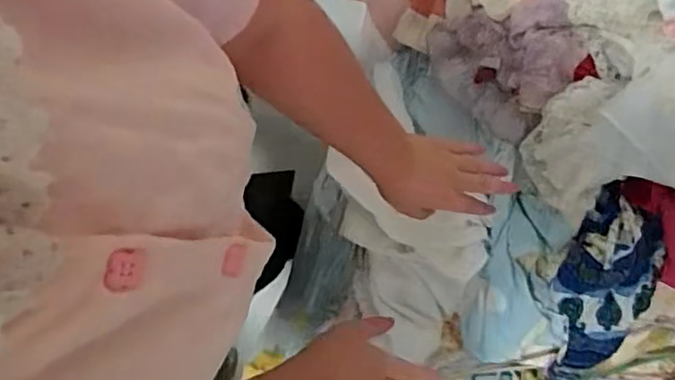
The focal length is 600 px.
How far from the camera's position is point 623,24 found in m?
0.653

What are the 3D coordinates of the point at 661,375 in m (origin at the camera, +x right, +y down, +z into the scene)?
(0.464, 0.266, 0.827)

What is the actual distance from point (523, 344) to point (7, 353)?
0.653 meters

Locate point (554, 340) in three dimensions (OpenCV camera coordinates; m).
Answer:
(0.280, 0.192, 0.756)

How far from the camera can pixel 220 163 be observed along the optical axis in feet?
0.963

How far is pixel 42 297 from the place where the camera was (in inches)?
9.10

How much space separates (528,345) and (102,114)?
66.6 centimetres

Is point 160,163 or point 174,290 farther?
point 174,290

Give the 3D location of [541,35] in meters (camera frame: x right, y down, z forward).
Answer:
(0.251, -0.189, 0.698)

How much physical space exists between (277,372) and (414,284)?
278 millimetres

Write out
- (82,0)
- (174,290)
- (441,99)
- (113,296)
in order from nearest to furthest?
1. (82,0)
2. (113,296)
3. (174,290)
4. (441,99)

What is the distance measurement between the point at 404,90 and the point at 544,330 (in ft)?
1.213

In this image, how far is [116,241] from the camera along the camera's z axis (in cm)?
25.0

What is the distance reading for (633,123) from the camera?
0.626 meters

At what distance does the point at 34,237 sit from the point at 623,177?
1.982 feet

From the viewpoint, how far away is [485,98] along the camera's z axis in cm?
73.9

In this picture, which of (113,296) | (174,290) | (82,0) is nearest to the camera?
(82,0)

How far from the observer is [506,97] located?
73.9 centimetres

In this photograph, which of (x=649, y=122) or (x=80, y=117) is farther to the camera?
(x=649, y=122)

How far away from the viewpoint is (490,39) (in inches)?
28.52

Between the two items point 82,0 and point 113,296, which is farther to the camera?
point 113,296

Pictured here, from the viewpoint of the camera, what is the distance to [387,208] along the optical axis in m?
0.730

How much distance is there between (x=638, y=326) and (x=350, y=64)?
585 mm
